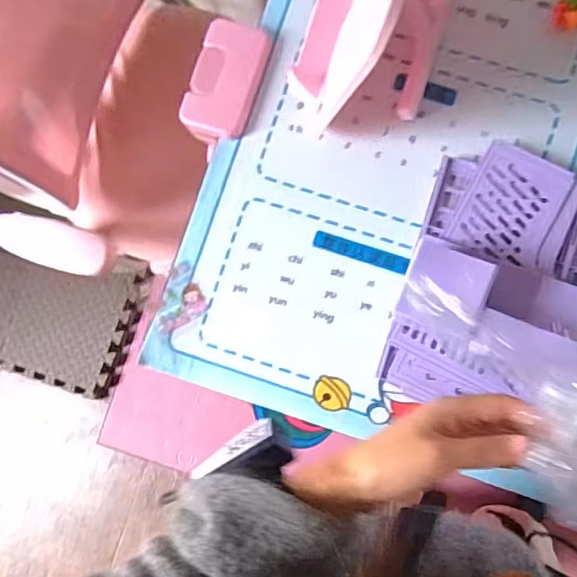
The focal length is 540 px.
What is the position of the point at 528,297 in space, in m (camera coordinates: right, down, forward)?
(0.237, 0.008, 0.511)

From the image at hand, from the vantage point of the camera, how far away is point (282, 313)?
1.944 feet

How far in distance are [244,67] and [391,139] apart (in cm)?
17.3

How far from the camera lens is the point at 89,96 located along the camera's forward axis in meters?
0.903

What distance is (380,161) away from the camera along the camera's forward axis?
1.972ft

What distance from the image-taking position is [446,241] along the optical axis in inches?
22.14

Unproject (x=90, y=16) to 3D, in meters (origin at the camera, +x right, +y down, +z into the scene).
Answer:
(-0.246, -0.343, 0.842)

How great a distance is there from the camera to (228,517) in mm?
304

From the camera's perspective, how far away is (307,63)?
24.00 inches

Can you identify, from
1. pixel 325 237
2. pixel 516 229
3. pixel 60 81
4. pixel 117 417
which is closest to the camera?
pixel 516 229

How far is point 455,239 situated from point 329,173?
0.501 ft

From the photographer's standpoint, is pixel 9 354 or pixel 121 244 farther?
pixel 9 354

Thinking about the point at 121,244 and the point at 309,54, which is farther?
the point at 121,244

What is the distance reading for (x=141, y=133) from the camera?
0.938 m

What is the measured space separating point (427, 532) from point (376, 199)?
350 millimetres

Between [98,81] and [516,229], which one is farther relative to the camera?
[98,81]

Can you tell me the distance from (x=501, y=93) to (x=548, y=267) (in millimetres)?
192

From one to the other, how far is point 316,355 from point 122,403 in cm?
75.4

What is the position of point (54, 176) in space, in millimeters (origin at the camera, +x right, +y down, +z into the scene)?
(-303, -138, 830)

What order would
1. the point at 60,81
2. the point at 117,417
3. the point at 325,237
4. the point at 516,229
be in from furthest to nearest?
the point at 117,417, the point at 60,81, the point at 325,237, the point at 516,229

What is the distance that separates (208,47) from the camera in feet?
2.123

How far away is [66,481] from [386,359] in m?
0.912

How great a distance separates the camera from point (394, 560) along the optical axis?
13.84 inches
